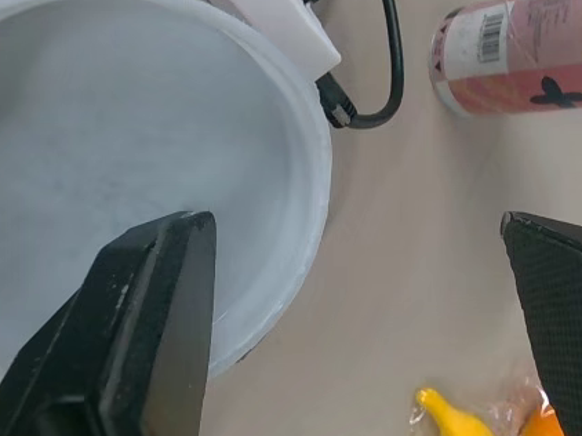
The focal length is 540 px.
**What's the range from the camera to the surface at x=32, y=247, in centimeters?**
9.7

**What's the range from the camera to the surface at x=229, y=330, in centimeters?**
10.8

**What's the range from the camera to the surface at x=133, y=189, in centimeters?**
10.7

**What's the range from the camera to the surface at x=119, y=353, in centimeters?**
6.0

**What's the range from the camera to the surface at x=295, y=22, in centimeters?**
12.5

